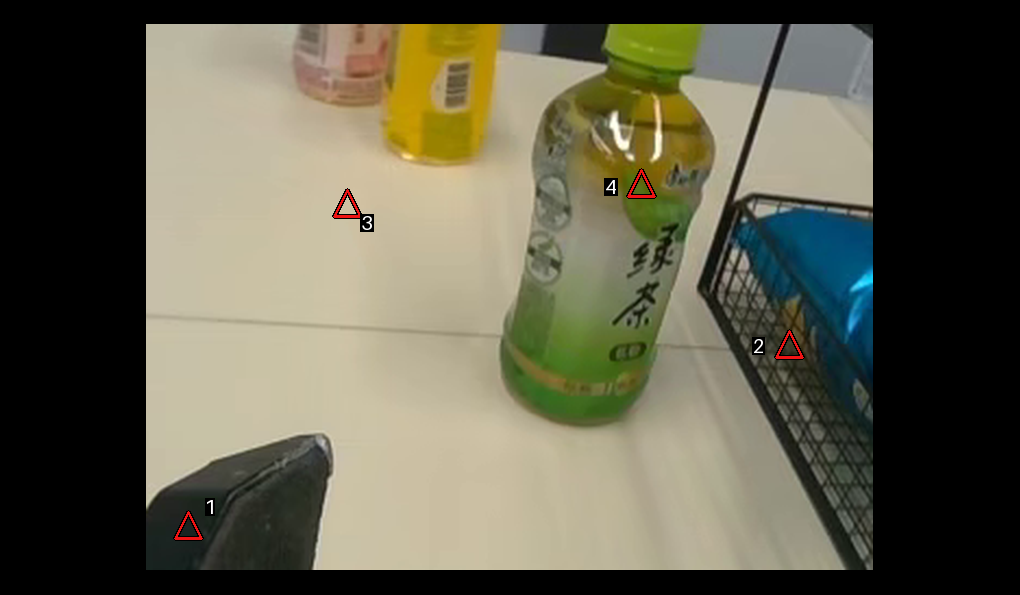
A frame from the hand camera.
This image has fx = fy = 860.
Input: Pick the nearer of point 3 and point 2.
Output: Point 2.
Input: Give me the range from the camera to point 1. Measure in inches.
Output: About 2.8 in.
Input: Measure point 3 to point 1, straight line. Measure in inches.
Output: About 15.5 in.
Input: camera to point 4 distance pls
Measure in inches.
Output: About 11.0 in.
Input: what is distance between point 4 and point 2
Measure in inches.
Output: About 5.4 in.
